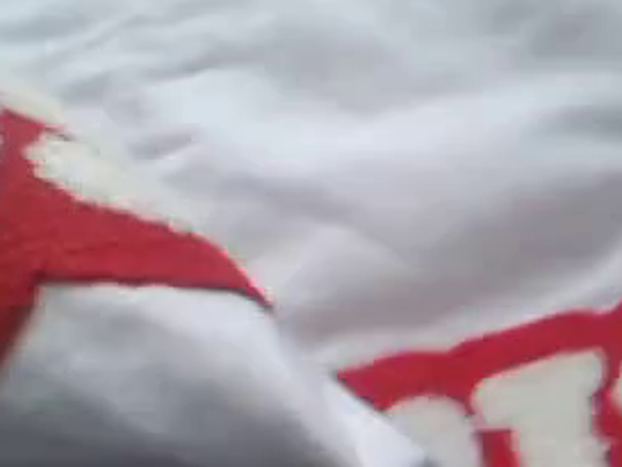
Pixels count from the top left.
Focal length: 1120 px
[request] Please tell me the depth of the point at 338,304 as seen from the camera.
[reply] 9.8 in.
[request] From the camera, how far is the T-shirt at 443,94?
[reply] 10.6 in.
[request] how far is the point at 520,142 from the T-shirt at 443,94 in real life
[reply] 0.9 in.
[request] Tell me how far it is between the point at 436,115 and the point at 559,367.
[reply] 2.6 in.
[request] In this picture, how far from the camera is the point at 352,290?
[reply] 9.8 in.
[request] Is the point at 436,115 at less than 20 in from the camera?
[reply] Yep.
